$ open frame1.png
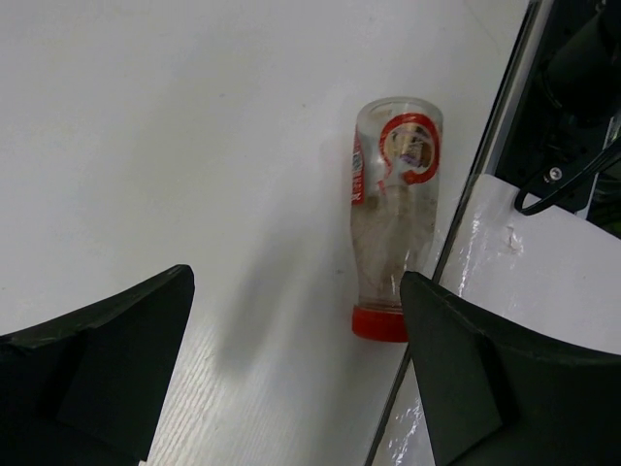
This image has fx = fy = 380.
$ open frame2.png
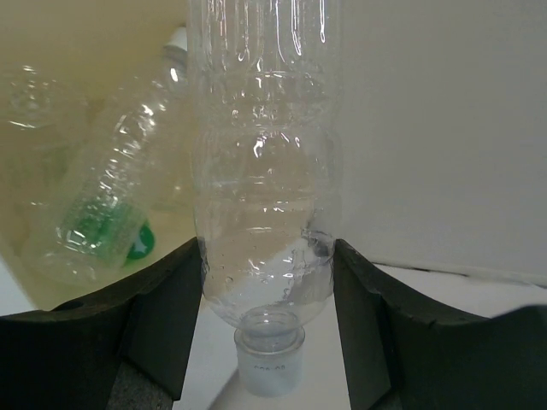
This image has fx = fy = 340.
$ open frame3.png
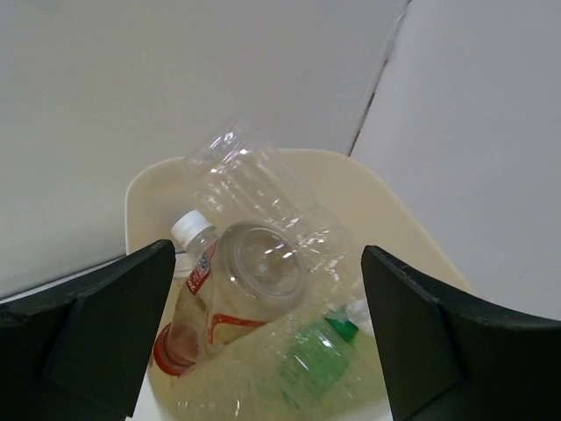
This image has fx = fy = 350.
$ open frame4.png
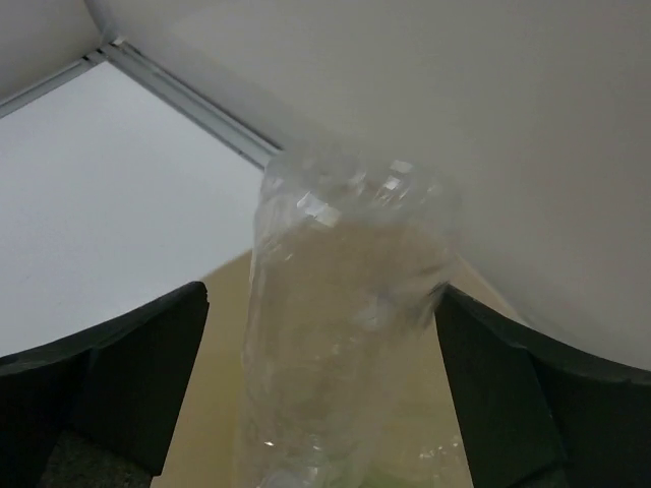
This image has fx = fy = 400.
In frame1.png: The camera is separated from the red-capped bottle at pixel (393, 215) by 25 centimetres.
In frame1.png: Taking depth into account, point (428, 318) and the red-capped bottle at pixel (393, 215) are 14 centimetres apart.
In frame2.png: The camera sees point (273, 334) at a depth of 14 centimetres.
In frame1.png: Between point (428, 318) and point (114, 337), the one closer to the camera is point (114, 337).
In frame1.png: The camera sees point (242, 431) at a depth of 24 centimetres.
